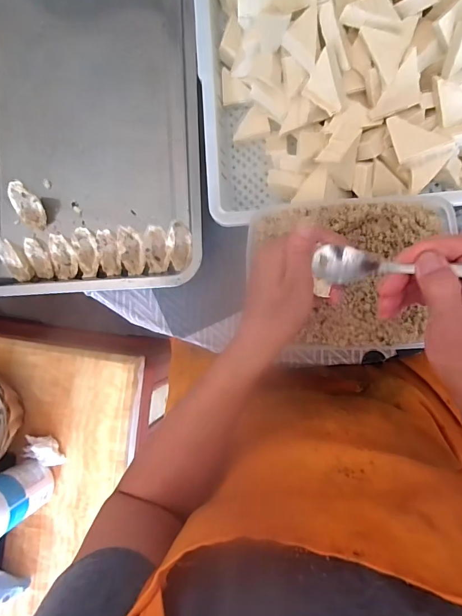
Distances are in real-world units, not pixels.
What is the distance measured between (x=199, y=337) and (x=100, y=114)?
0.32 m

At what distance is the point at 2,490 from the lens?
565mm

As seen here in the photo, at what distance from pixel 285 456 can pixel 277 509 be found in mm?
66

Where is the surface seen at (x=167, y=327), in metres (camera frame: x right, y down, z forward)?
(-0.082, 0.025, 0.498)

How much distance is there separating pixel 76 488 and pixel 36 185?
0.50m

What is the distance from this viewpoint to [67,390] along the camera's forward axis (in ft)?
2.17

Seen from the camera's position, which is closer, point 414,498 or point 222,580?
point 222,580

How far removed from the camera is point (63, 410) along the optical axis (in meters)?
0.66

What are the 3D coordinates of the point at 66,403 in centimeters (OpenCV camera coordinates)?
(-28.3, 16.4, 66.2)

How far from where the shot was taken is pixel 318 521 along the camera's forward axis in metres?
0.23

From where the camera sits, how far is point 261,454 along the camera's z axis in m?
0.31

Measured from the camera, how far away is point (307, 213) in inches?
15.12

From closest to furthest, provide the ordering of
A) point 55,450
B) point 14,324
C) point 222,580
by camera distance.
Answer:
point 222,580 < point 55,450 < point 14,324

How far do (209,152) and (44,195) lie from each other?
24.7 cm

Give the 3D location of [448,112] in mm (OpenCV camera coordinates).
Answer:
(220, -197, 388)

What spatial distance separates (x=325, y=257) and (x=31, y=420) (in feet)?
2.00

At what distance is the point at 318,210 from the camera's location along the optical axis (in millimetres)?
381

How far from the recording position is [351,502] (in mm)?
252

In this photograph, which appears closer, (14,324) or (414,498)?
(414,498)

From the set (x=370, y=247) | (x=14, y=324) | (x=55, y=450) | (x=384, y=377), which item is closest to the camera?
(x=370, y=247)

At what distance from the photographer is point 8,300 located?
1.34 metres

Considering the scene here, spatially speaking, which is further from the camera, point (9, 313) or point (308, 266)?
point (9, 313)

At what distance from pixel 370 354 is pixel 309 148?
250 millimetres
